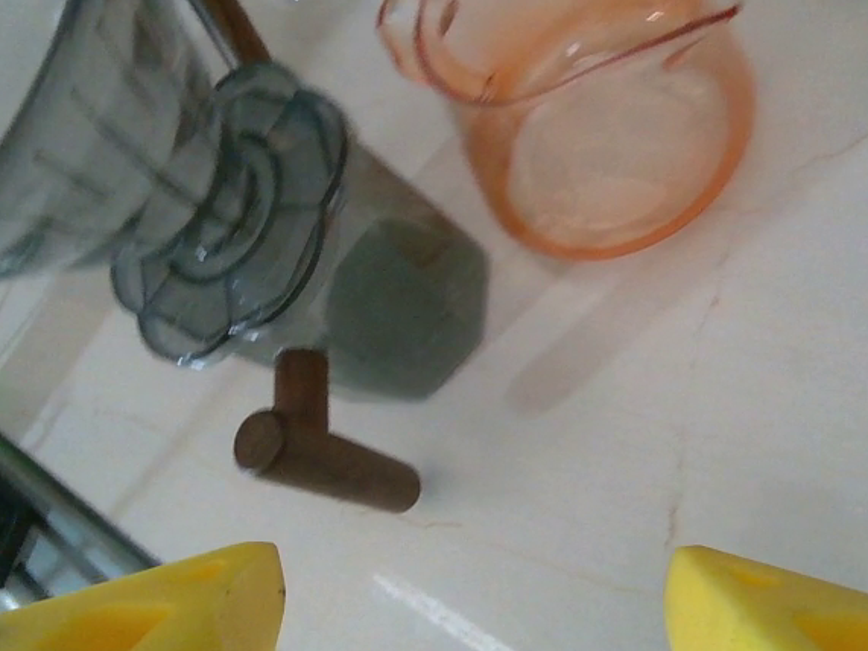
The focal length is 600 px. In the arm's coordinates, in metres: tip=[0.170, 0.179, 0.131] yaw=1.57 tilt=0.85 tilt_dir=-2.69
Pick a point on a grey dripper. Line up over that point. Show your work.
Grey dripper: pixel (233, 222)
Spot straight below the gripper: (630, 550)
Offset right in the picture ~ -0.084 m
Offset up in the picture ~ 0.089 m
Picture right, in the arm's axes = (cos(yaw), sin(yaw)) = (cos(1.57), sin(1.57)) = (0.001, 1.000)
Picture up, in the arm's axes = (-sin(yaw), cos(yaw)) = (-1.000, 0.001)
Move = offset right * picture right + offset up * picture up = -0.084 * (0.001, 1.000) + 0.089 * (-1.000, 0.001) = (-0.089, -0.084) m
Goal = tip + move = (0.170, 0.179) + (-0.089, -0.084) = (0.081, 0.095) m
Length of the move = sqrt((-0.089)**2 + (-0.084)**2) = 0.122 m
Lined up before the move (within 0.02 m)? 0.122 >= 0.02, so no
